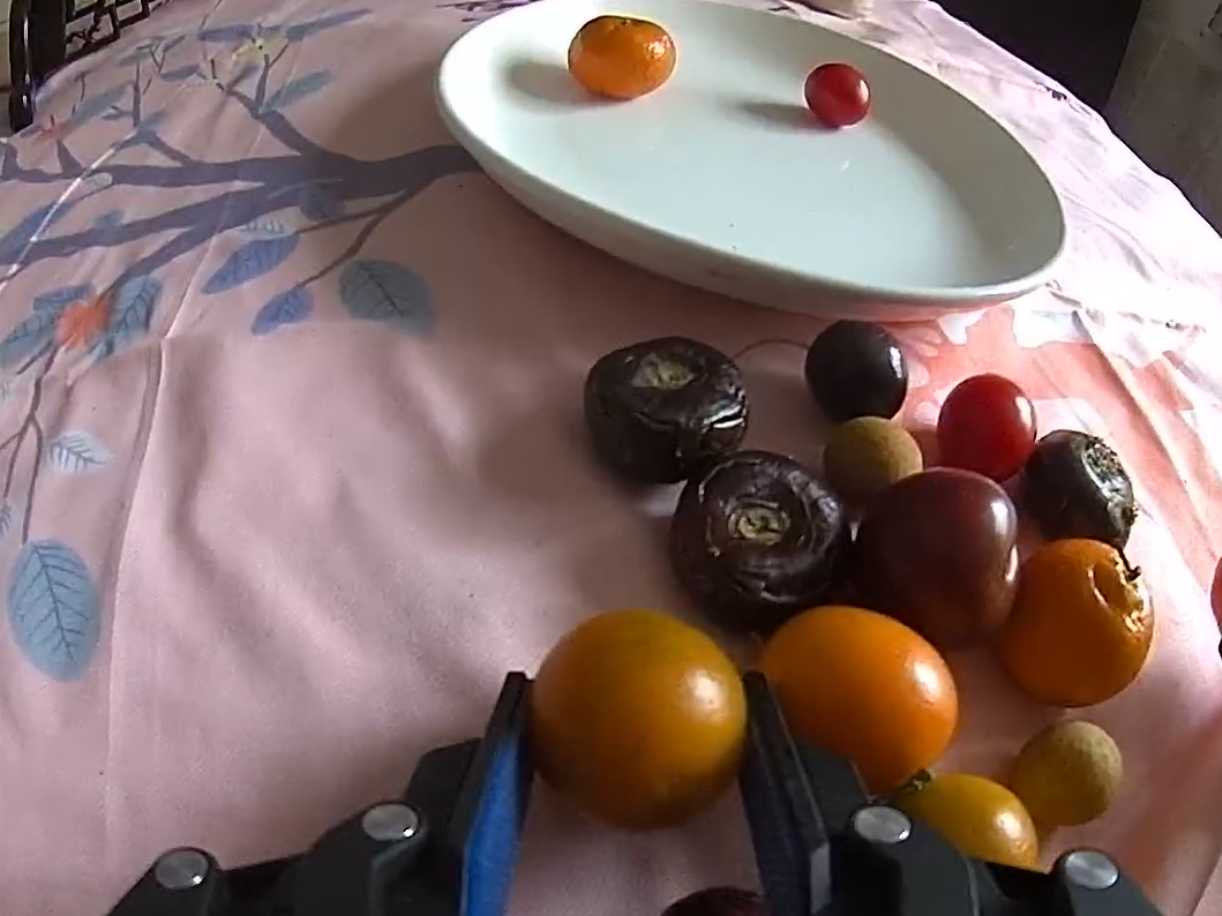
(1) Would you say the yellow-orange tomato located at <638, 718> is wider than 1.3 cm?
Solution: yes
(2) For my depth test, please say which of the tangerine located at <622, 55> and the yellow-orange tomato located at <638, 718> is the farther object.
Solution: the tangerine
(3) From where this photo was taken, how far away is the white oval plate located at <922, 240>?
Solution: approximately 24.3 cm
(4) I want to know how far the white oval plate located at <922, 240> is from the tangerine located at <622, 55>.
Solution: approximately 14.2 cm
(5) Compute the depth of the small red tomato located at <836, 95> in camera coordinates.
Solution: approximately 27.0 cm
